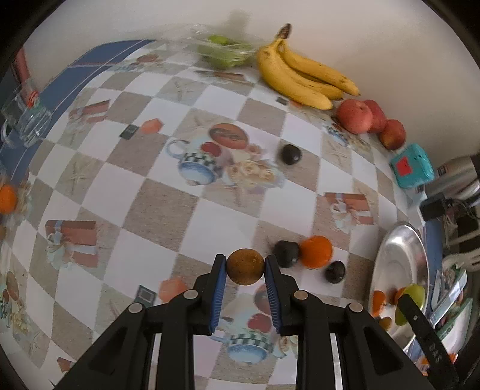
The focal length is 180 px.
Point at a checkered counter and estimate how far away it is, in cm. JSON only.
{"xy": [156, 210], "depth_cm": 17.3}
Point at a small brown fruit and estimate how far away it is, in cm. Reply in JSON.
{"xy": [245, 266], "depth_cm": 11.3}
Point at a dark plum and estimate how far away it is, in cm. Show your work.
Position in the image: (286, 253)
Edges: (278, 240), (295, 264)
Size in the image = sqrt((295 - 278)^2 + (264 - 240)^2) = 29 px
Actual size ≈ 2.9 cm
Depth = focal length * actual size / size in the image = 180 * 2.9 / 29 = 18.0 cm
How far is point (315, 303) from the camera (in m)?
0.071
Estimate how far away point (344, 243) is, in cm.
21.3
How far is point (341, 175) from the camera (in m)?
0.247
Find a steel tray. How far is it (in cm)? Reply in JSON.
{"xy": [396, 258], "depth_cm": 23.3}
